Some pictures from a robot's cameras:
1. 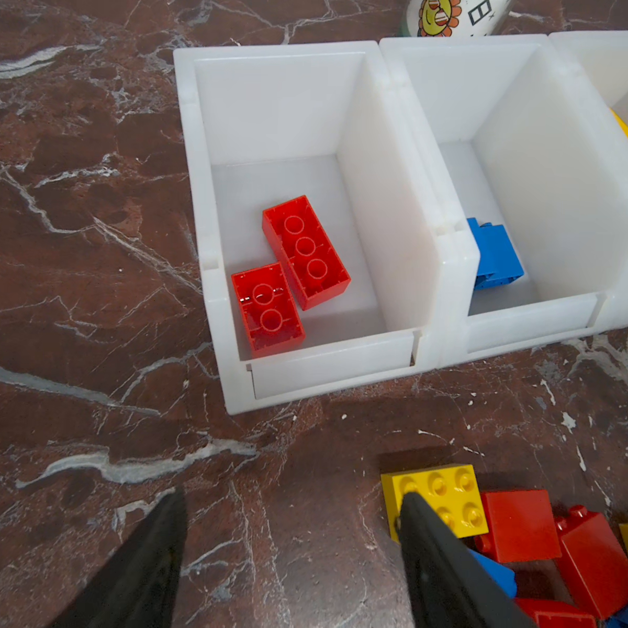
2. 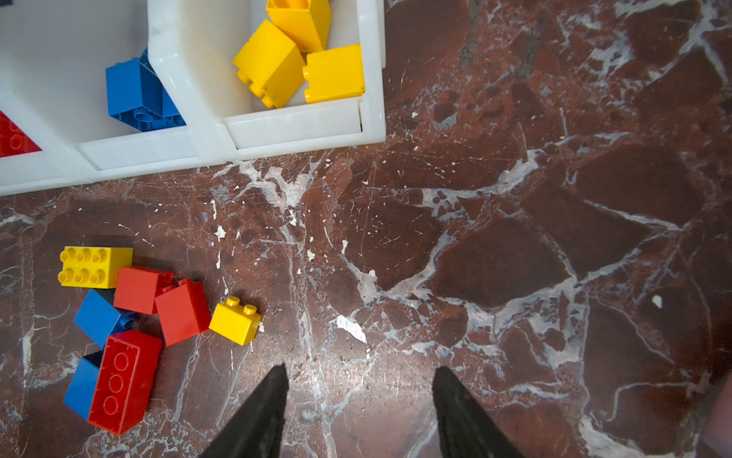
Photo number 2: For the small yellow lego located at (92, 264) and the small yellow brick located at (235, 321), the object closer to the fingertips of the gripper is the small yellow brick.
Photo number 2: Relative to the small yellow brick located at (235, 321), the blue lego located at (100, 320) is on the left in the image.
